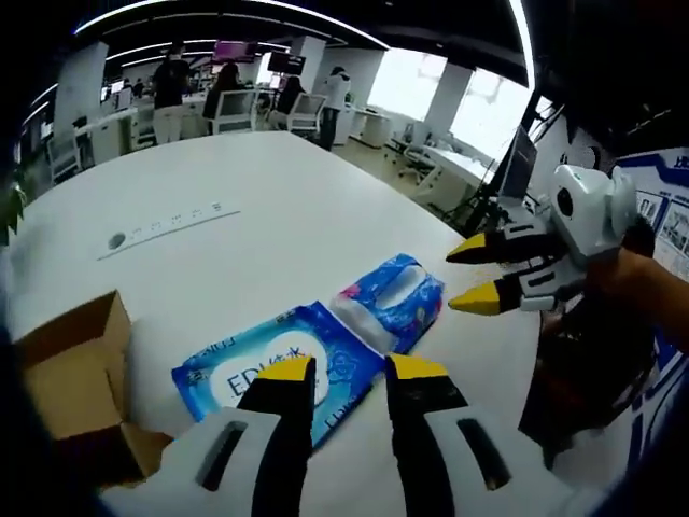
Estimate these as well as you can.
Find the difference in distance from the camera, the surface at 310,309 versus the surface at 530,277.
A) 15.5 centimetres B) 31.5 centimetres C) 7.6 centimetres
C) 7.6 centimetres
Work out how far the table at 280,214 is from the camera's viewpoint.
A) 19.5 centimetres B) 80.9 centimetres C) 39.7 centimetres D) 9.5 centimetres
C) 39.7 centimetres
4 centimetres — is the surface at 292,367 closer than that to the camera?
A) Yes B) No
B) No
